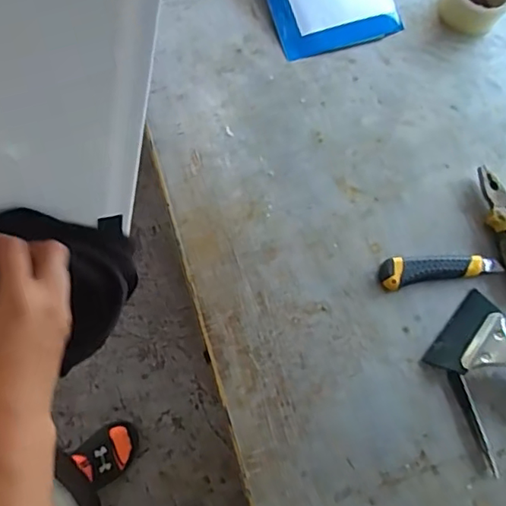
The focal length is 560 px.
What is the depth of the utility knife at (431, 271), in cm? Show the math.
Edge pixels: (376, 281), (496, 260)
Physical size across the view ≈ 16.2 cm
Size in pixels = sqrt((496 - 376)^2 + (281 - 260)^2) = 122 px
Distance from the camera = focal length * physical size / size in pixels = 560 * 16.2 / 122 = 74.4 cm
